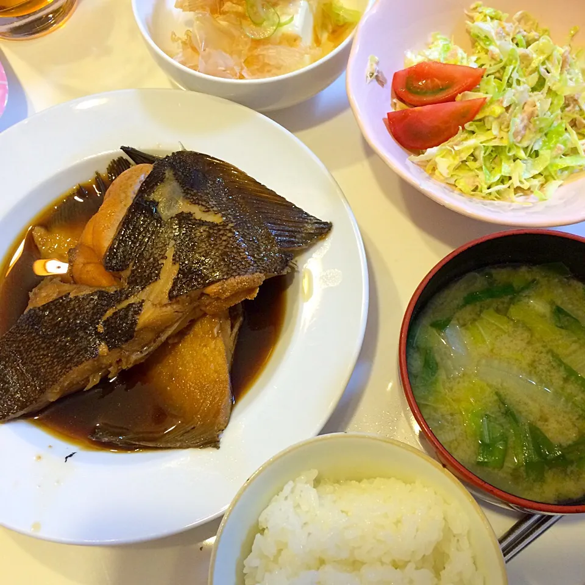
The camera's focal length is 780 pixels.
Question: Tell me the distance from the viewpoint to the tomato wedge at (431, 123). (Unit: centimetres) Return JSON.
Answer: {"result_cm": 44.0}

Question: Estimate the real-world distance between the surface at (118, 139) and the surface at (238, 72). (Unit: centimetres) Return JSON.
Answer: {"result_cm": 8.1}

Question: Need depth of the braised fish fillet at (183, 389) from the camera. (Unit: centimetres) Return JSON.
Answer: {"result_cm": 43.4}

